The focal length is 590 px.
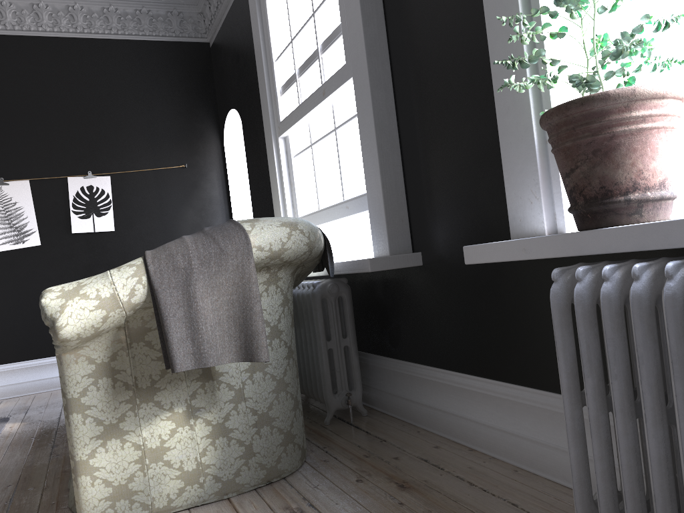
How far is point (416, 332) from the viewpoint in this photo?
3108 millimetres

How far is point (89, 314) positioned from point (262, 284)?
72 centimetres

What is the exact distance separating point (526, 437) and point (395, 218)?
4.02ft

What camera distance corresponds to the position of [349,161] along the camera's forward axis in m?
3.55

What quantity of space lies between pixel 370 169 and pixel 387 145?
153 mm

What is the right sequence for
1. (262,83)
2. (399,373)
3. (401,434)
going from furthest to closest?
(262,83) → (399,373) → (401,434)

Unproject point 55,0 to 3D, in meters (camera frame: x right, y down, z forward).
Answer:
(-2.86, -2.67, 5.91)

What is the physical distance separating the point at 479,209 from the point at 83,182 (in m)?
4.79

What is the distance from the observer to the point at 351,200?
3529 millimetres

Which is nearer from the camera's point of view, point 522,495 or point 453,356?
point 522,495

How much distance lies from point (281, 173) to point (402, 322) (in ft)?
5.89

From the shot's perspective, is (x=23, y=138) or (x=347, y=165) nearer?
(x=347, y=165)

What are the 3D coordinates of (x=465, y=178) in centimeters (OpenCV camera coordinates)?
(53, -39, 257)

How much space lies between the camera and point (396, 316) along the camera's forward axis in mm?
3291

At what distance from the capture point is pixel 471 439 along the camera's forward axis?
2.68 m

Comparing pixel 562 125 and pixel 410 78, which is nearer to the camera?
pixel 562 125

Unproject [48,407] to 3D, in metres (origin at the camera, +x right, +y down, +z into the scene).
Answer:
(-2.46, 1.16, 4.96)

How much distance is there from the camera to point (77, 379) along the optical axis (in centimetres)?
221

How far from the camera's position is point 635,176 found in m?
1.51

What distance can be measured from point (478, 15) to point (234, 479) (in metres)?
2.13

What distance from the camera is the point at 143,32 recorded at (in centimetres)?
629

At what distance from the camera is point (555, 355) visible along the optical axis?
2186 millimetres

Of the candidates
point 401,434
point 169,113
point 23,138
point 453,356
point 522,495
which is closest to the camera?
point 522,495
